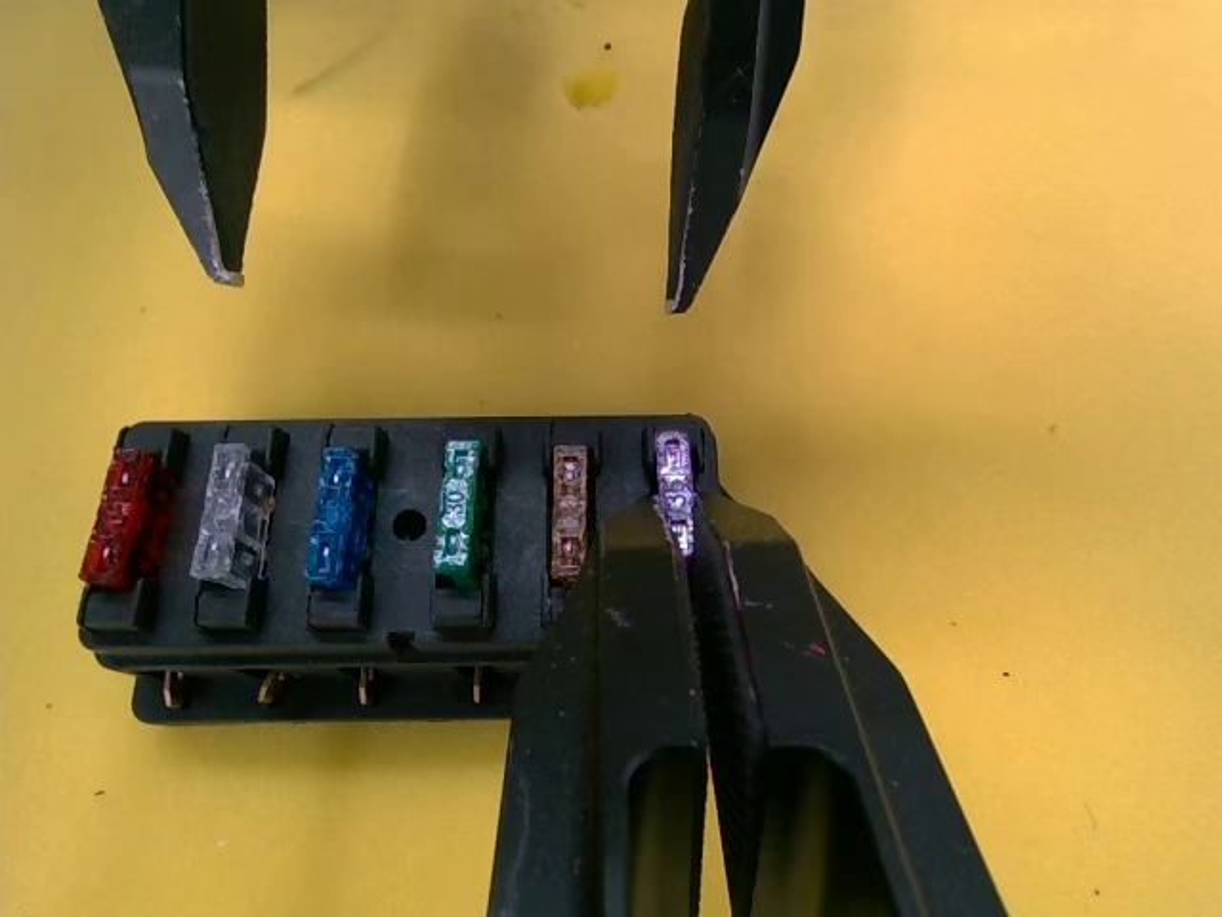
Q1. what length is the red fuse at [125, 549]
A1. approx. 2.0cm

Q2. From where this photo was taken, how far away is the green fuse at [461, 514]?
A2. approx. 10.0cm

